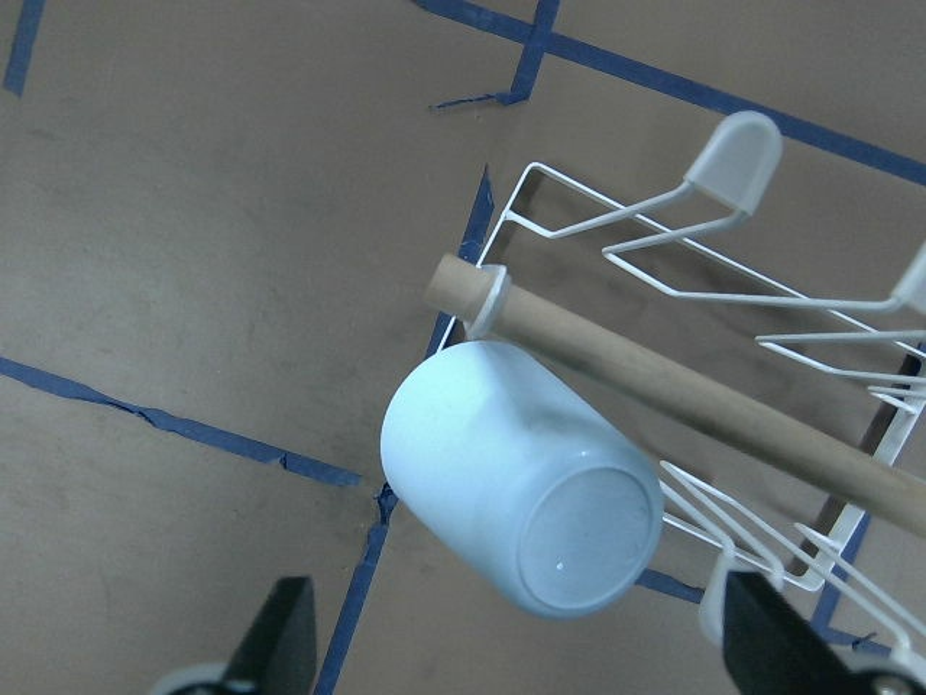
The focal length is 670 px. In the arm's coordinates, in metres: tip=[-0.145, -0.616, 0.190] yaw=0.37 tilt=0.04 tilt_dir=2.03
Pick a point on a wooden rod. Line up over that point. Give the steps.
Wooden rod: at (695, 398)
Where the gripper would land: (509, 551)
Error right in the image ≈ 0.047 m
Error up in the image ≈ 0.045 m
Image right, in the arm's axes = (cos(yaw), sin(yaw)) = (cos(0.37), sin(0.37)) = (0.932, 0.362)
Image up, in the arm's axes = (-sin(yaw), cos(yaw)) = (-0.362, 0.932)
Move = error right × image right + error up × image up = 0.047 × (0.932, 0.362) + 0.045 × (-0.362, 0.932) = (0.028, 0.059) m
Target = tip + move = (-0.145, -0.616) + (0.028, 0.059) = (-0.117, -0.557) m
Length of the move = √(0.028² + 0.059²) = 0.065 m
Already lined up (within 0.02 m)? 0.065 ≥ 0.02, so no
